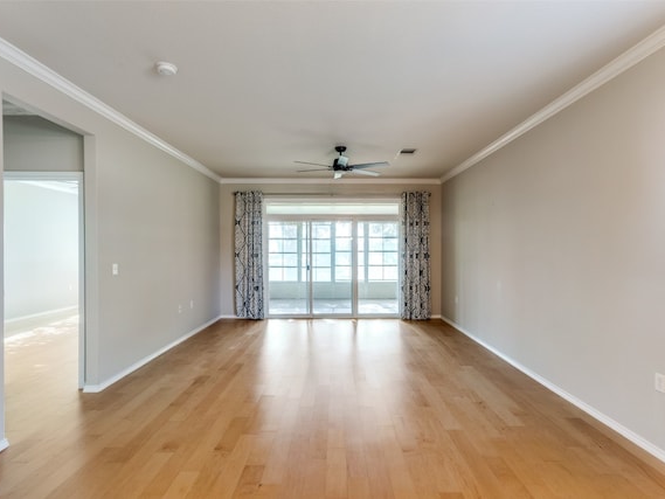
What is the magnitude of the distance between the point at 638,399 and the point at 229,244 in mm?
6011

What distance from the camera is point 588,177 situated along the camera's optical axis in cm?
268

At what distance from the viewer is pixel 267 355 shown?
4.21 metres

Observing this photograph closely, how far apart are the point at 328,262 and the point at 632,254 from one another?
474cm

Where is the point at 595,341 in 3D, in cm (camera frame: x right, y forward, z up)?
(210, 261, -74)

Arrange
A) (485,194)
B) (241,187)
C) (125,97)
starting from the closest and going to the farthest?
1. (125,97)
2. (485,194)
3. (241,187)

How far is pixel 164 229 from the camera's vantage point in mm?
4436

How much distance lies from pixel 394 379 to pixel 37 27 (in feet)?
12.7

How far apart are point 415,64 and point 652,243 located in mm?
2001

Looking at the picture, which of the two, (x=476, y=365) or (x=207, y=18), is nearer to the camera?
(x=207, y=18)

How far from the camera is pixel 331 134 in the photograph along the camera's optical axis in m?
3.91

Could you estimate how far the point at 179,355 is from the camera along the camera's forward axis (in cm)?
422

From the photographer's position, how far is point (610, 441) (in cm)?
227

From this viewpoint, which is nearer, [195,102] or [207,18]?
[207,18]

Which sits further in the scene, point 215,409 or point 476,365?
point 476,365

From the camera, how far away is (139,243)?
153 inches

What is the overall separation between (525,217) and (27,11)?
4288mm

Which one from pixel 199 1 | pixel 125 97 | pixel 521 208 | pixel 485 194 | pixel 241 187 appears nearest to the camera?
pixel 199 1

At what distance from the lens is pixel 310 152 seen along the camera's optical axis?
15.2 ft

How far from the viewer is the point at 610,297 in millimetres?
2474

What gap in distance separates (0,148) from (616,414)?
15.4 ft

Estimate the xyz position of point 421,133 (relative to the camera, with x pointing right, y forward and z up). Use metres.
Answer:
(1.04, 3.88, 1.36)

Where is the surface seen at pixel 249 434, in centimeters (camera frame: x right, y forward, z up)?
(-60, 242, -134)
